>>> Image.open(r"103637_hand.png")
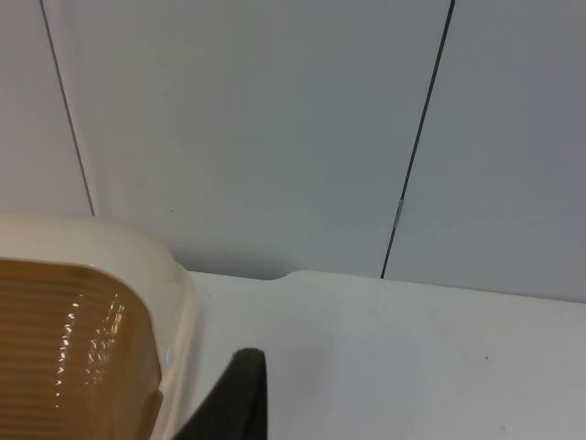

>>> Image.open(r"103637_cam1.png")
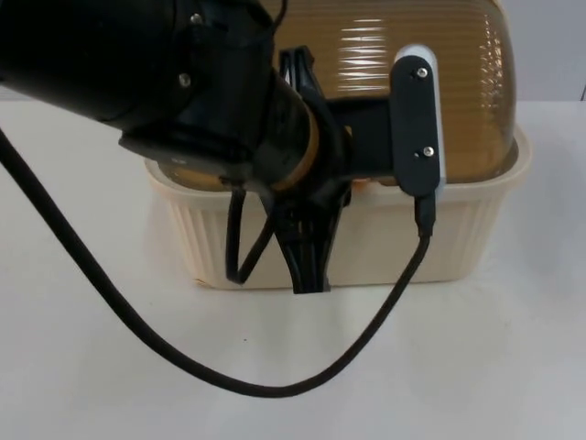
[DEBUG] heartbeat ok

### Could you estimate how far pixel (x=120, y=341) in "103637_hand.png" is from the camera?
431 millimetres

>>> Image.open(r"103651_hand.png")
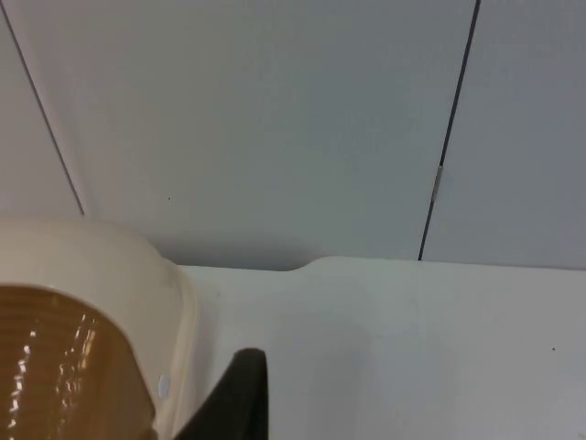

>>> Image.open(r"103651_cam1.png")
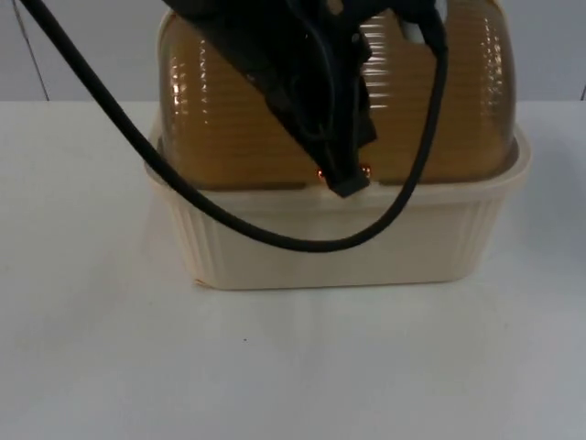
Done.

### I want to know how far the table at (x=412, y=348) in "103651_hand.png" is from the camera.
575 millimetres

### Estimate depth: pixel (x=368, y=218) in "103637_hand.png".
697 millimetres

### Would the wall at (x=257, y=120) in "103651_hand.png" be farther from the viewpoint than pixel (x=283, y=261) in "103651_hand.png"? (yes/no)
No

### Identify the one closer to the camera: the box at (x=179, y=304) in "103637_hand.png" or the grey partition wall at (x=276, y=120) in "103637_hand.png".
The box

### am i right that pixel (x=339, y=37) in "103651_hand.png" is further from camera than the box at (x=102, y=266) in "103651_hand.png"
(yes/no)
Yes

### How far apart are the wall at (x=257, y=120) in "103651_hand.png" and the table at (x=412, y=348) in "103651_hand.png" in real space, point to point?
278 millimetres

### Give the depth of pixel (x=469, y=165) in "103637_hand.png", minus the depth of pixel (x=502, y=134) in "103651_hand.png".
106 millimetres

